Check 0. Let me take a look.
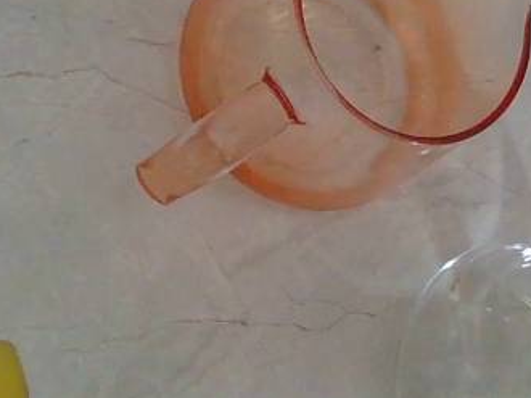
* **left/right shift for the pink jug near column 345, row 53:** right by 0.4cm
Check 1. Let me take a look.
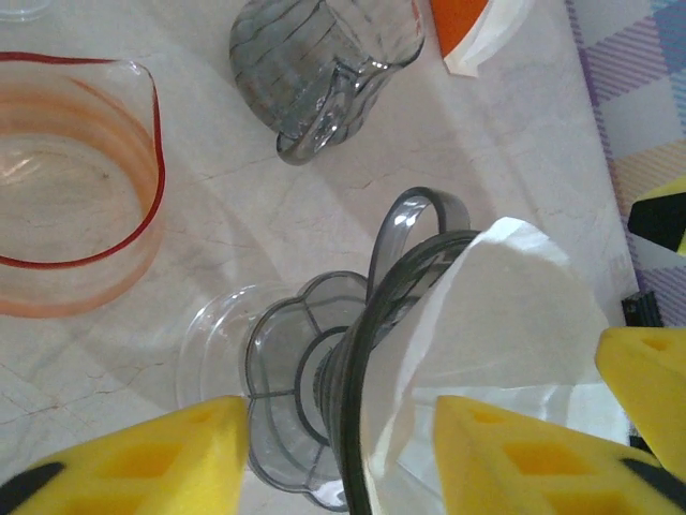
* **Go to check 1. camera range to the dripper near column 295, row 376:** 16.5cm
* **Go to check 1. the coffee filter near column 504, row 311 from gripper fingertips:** 7.7cm
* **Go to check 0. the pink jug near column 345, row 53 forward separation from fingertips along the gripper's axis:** 17.7cm
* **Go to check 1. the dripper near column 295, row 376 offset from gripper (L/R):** left by 1.7cm
